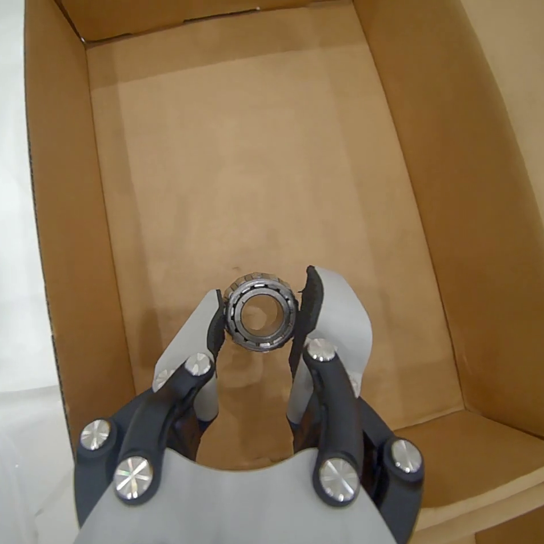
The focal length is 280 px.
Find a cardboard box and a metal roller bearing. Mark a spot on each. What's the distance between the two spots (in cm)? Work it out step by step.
Cardboard box: at (439, 158), depth ≈ 14.7 cm
Metal roller bearing: at (266, 294), depth ≈ 12.6 cm
Offset across the image ≈ 12.4 cm
Depth offset = 14.7 - 12.6 = 2.1 cm
Distance = sqrt(offset across the image^2 + depth offset^2) = sqrt(12.4^2 + 2.1^2) = 12.6 cm
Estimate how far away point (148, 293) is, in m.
0.171
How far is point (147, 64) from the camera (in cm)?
18.0
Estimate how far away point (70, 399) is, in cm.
10.9
